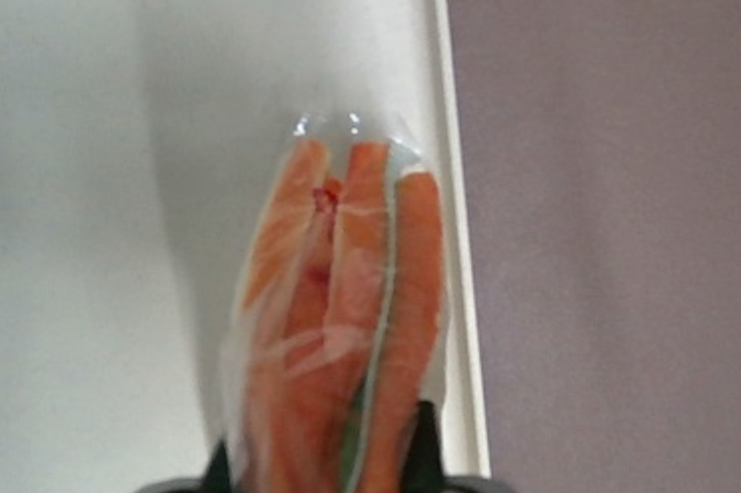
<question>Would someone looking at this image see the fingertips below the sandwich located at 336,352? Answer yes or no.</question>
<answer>yes</answer>
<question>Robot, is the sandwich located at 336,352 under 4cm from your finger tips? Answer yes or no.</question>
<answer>yes</answer>
